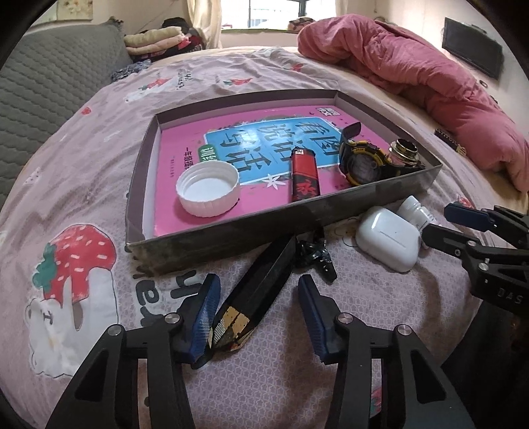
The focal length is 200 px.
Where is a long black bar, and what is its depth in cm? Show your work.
Location: (261, 280)
Edges: (238, 282), (271, 305)
Apparent size = √((271 − 238)² + (305 − 282)²) = 40 px
Actual size ≈ 2.3 cm
Distance = focal length × actual size ÷ apparent size = 200 × 2.3 ÷ 40 = 11.5 cm
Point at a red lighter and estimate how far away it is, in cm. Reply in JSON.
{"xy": [304, 174], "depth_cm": 16.0}
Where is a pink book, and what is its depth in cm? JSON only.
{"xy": [185, 145], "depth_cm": 21.5}
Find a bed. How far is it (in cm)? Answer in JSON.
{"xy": [99, 139], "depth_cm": 25.0}
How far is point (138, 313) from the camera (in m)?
0.104
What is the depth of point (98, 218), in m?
0.151
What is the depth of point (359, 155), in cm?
14.5
